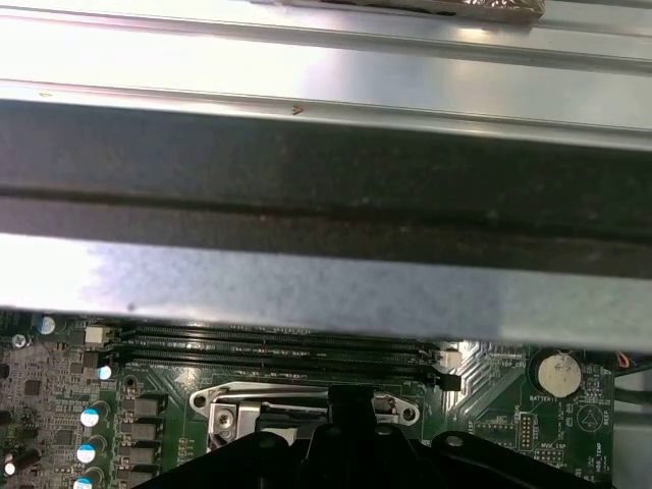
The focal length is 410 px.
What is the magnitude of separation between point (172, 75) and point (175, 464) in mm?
191

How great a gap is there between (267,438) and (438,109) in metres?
0.184

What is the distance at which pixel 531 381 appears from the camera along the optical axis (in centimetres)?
18.4

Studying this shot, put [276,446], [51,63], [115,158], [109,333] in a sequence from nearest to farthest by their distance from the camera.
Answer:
[115,158], [276,446], [109,333], [51,63]

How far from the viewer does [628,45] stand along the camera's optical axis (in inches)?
8.71

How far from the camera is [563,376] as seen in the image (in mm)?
180

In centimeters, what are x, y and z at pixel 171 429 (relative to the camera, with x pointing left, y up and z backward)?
(6.7, -8.0, -17.8)

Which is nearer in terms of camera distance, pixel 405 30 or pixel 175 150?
pixel 175 150

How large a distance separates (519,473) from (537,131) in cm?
18.8

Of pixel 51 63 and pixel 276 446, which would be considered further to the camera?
pixel 51 63

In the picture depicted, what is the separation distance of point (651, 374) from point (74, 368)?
280mm

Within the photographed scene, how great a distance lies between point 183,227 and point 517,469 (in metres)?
0.097

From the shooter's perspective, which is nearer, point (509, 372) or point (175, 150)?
point (175, 150)

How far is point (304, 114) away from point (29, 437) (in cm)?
20.0

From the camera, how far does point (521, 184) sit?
37 mm

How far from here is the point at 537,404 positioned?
184 millimetres

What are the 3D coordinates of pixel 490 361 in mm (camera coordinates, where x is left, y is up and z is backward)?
(-77, -51, -185)

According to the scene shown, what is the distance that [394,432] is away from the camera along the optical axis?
0.374 ft

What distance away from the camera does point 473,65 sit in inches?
8.62

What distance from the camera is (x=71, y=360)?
0.588 feet

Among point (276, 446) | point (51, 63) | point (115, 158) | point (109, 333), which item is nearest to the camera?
point (115, 158)

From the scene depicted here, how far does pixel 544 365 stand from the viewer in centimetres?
18.1

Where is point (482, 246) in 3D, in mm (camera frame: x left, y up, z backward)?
(-14, 0, -37)
